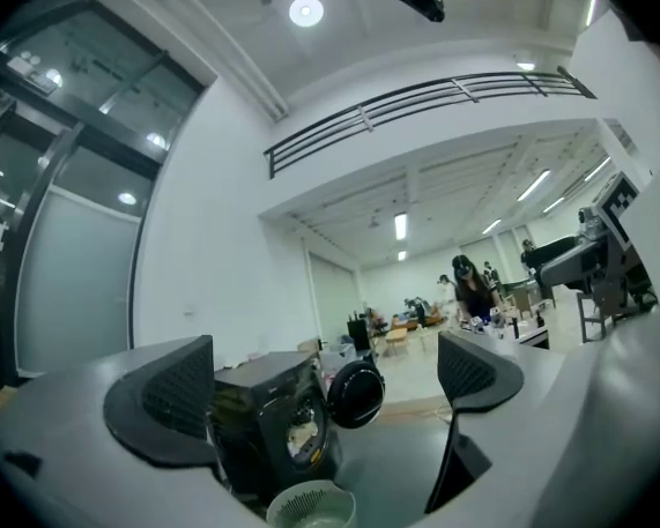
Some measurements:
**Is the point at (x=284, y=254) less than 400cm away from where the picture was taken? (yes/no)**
Yes

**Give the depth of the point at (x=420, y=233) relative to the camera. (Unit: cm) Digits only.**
440

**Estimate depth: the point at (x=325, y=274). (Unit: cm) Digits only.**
411

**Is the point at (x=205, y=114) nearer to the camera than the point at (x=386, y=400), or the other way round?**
point at (x=205, y=114)

